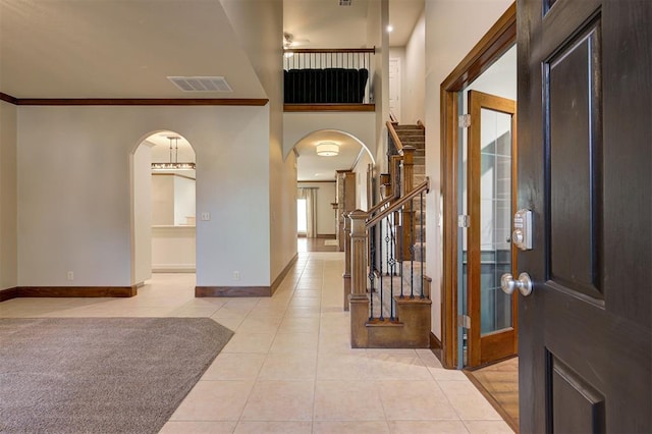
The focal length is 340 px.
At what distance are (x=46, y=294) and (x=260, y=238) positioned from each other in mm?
2940

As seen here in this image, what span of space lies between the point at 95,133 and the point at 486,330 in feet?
16.7

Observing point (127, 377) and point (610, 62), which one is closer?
point (610, 62)

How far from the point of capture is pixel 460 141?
2.34 metres

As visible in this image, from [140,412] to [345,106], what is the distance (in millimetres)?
4840

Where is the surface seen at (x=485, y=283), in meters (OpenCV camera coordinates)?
(1.23, 0.52, 2.60)

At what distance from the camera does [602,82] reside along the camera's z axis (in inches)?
25.9

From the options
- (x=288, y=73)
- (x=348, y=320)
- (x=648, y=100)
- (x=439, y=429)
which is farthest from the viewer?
(x=288, y=73)

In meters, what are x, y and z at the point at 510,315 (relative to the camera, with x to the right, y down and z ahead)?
(1.42, 0.76, 2.59)

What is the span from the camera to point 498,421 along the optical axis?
71.2 inches

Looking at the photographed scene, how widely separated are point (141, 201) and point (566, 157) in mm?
5258

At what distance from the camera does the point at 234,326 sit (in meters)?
3.33

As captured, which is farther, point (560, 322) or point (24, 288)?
point (24, 288)

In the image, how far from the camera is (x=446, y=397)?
2027mm

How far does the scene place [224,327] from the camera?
10.8ft

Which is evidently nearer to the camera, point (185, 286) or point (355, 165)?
point (185, 286)

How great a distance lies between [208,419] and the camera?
1.84 meters

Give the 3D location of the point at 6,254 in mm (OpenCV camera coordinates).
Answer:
(-4112, 479, 4332)

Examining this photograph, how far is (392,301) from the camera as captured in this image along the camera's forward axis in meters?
2.91

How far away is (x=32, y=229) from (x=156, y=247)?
6.33 ft

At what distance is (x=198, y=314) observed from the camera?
3.74m

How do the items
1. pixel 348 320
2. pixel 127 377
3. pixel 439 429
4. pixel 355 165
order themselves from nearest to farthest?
pixel 439 429 → pixel 127 377 → pixel 348 320 → pixel 355 165

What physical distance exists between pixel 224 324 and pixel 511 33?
10.7ft
